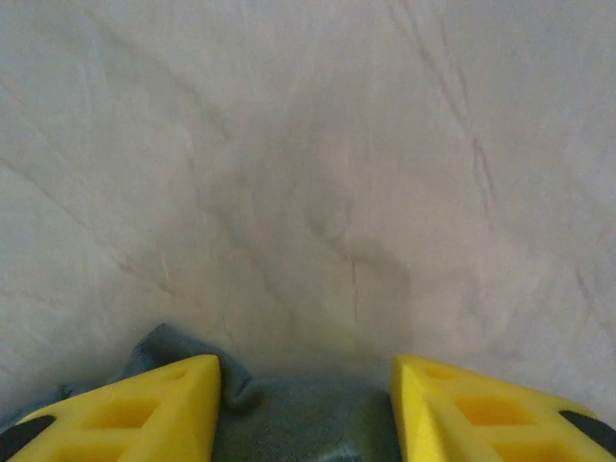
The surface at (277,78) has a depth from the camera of 82 mm.
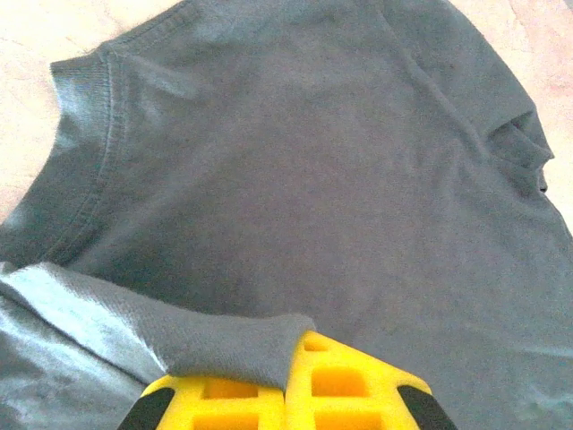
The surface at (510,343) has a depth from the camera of 305 mm.
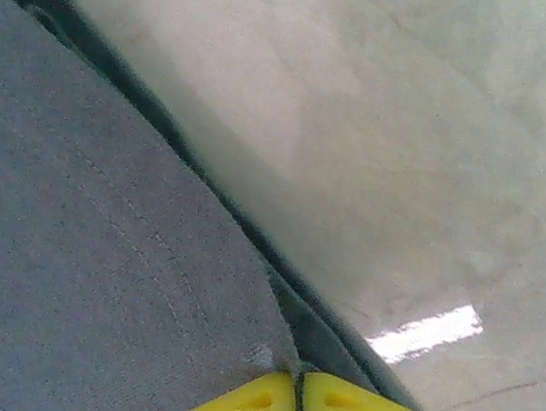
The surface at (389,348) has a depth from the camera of 119 mm.
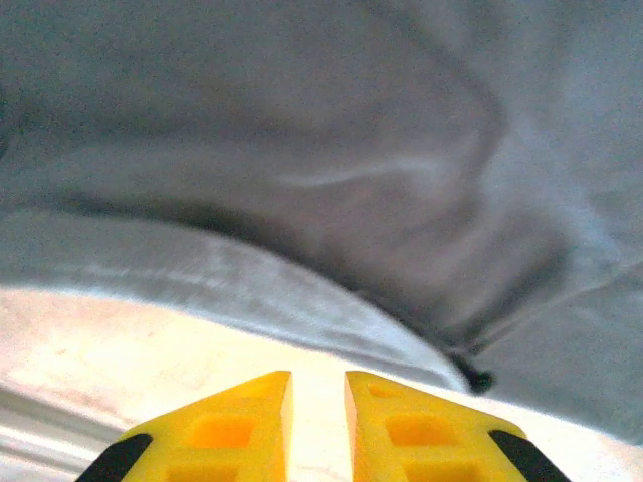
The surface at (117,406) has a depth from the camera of 188 mm.
